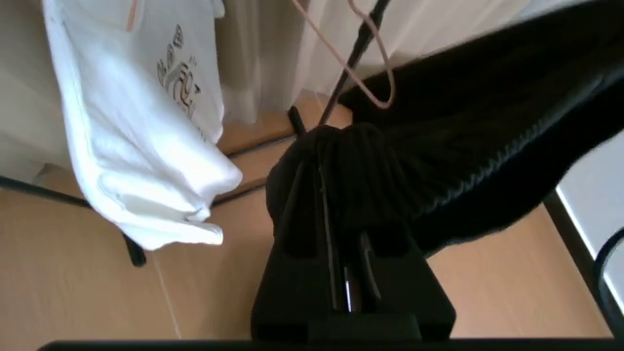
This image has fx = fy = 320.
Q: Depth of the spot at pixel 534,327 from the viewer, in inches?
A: 51.3
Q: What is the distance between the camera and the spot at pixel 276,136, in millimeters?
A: 1337
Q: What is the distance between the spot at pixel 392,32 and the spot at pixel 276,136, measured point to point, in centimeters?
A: 59.0
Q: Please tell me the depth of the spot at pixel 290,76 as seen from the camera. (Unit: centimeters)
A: 107.6
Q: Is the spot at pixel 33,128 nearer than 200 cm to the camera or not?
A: Yes
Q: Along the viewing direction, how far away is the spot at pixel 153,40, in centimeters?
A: 39.9
